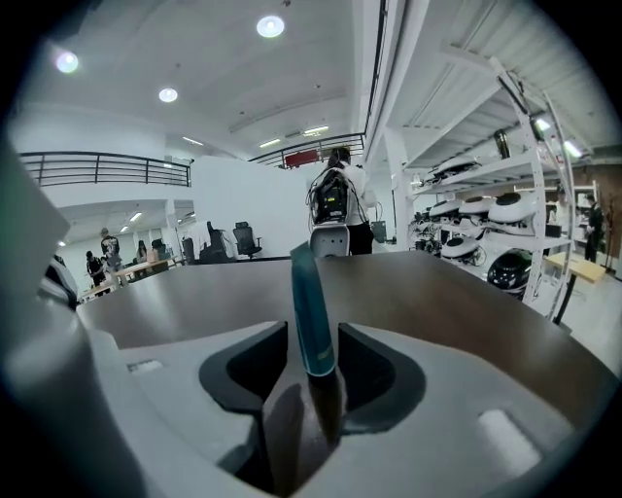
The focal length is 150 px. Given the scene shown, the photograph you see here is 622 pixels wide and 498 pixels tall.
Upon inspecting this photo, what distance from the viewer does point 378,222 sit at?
5.33 metres

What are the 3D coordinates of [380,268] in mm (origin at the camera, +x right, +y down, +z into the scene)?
(158, 38, 326)

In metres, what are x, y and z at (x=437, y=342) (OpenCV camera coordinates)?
(0.119, 0.086, 0.102)

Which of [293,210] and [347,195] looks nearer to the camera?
[347,195]

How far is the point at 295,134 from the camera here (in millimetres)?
6311

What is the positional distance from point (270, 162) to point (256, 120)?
2.56 metres

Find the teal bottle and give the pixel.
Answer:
(311,293)

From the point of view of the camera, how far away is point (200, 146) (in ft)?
16.18

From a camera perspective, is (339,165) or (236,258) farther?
(236,258)

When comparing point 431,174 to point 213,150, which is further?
point 213,150

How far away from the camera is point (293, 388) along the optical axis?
0.09 meters

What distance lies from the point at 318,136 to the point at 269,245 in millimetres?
6773

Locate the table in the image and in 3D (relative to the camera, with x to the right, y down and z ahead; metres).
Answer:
(438, 302), at (0.173, 0.069, 0.160)

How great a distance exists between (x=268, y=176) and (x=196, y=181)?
2.69 m

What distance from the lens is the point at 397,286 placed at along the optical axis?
23.1 centimetres

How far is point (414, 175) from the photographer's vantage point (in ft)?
6.13

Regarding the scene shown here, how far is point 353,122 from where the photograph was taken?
516.9cm

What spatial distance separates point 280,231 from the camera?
3641mm

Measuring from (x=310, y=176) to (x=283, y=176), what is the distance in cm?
157.6
